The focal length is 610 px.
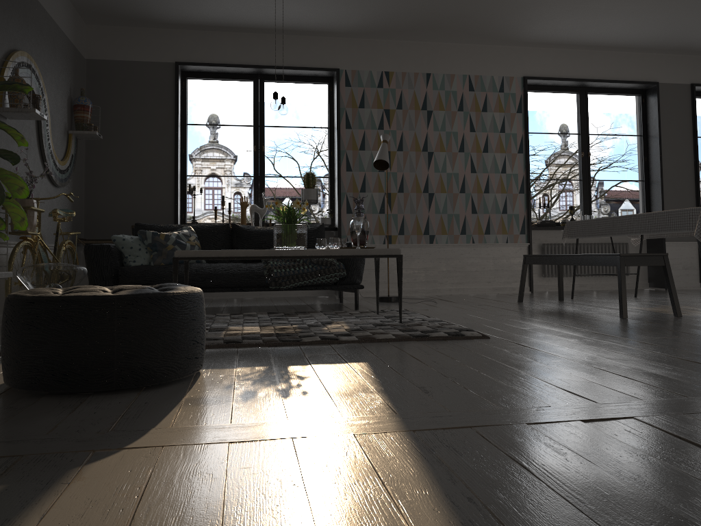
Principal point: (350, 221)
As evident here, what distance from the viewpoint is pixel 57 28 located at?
5.58 metres

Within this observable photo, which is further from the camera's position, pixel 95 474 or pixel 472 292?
pixel 472 292

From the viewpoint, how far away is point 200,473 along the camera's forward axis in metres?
1.29

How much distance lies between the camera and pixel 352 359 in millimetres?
2697

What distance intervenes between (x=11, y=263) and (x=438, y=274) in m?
4.51

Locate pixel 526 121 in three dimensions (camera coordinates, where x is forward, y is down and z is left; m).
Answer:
(7.33, -1.21, -2.13)

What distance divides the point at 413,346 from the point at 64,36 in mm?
4748

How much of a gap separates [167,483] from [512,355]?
1.87 m

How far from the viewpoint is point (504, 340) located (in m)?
3.27

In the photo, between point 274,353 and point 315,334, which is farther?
point 315,334

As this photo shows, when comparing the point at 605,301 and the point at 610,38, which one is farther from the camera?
the point at 610,38

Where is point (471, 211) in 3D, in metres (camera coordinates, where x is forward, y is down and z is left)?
(7.18, -0.12, -1.43)

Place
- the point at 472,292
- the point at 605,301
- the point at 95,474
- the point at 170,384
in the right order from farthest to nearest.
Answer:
1. the point at 472,292
2. the point at 605,301
3. the point at 170,384
4. the point at 95,474

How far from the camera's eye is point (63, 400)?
198 cm

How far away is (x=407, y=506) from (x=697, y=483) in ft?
1.94

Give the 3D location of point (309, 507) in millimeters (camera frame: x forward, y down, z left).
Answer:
(1103, 521, 75)

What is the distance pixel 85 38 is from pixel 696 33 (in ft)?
22.7

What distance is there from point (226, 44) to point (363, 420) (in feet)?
19.3

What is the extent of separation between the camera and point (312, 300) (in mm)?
6425

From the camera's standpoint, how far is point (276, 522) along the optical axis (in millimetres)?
1045

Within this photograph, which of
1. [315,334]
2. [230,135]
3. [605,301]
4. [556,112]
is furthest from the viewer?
[556,112]

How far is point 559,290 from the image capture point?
5.90 m

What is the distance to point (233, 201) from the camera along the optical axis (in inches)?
1465
